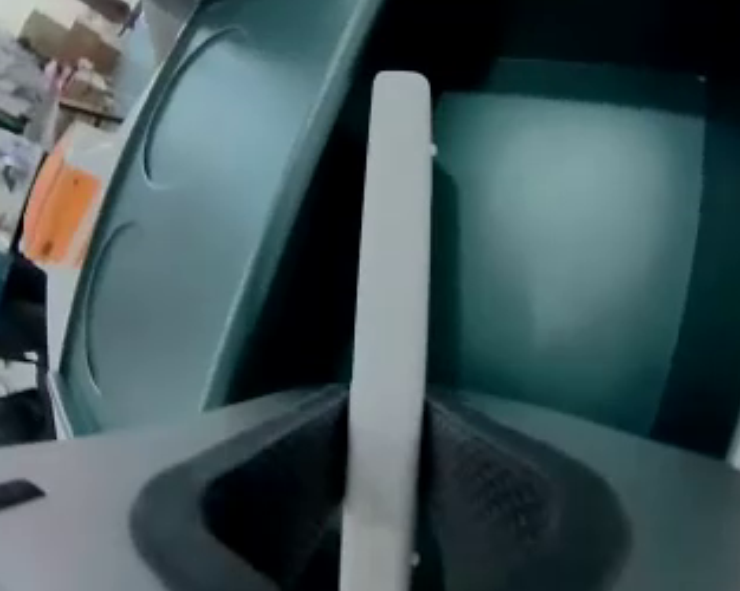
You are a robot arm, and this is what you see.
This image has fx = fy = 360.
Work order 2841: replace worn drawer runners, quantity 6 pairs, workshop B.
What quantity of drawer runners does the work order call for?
6 pairs
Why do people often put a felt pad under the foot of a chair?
It keeps the chair from scratching the floor when it is moved.
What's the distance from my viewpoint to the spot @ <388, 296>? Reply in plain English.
The spot @ <388, 296> sits 10.0cm from the camera.
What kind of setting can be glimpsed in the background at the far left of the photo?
A cluttered indoor room
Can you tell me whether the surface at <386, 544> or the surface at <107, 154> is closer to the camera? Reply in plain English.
Of the surface at <386, 544> and the surface at <107, 154>, the lower depth value goes to the surface at <386, 544>.
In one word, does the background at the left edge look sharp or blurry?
Blurry
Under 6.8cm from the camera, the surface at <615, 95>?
No.
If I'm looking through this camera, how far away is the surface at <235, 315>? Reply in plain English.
The camera is separated from the surface at <235, 315> by 10.4cm.
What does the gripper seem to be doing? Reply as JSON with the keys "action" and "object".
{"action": "holding", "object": "long pale bar"}
